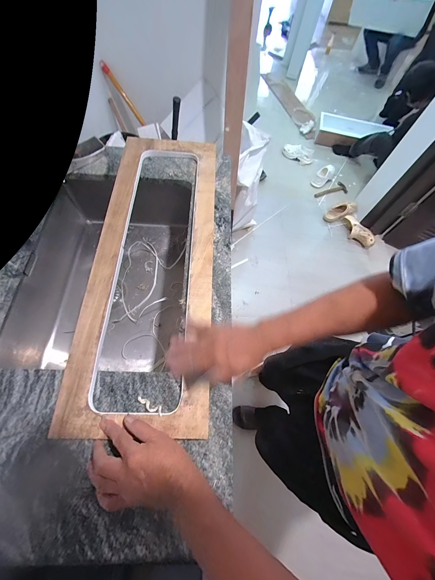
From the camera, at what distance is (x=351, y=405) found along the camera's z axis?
33.6 centimetres

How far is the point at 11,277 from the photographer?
476 millimetres

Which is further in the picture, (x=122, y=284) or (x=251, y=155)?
(x=251, y=155)

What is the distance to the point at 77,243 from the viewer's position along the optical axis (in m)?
0.742

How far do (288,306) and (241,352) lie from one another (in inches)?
50.32

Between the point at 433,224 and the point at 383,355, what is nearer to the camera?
the point at 383,355

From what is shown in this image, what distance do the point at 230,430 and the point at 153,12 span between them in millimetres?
1464

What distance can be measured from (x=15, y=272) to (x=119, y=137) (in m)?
0.528

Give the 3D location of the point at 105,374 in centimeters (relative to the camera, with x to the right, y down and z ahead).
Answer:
(-19.4, 14.6, 41.0)

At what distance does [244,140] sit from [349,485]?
1.378 metres

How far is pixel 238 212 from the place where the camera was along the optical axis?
4.602 feet

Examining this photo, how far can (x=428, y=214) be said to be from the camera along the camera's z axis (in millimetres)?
1395

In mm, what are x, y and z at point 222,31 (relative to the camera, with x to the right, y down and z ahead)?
(18, -929, 847)

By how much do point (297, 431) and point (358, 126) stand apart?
239.3 centimetres

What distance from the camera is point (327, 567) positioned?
96.9cm

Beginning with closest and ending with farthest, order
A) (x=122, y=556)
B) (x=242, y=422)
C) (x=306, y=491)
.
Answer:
(x=122, y=556) < (x=306, y=491) < (x=242, y=422)

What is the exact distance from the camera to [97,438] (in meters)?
0.360

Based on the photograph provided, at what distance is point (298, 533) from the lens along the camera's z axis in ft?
3.434

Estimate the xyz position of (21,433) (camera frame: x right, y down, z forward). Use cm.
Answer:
(-30.4, 22.3, 36.6)

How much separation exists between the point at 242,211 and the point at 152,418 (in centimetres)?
125.9

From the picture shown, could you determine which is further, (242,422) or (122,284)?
(242,422)

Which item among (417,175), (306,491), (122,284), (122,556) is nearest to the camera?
(122,556)

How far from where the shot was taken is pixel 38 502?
335mm
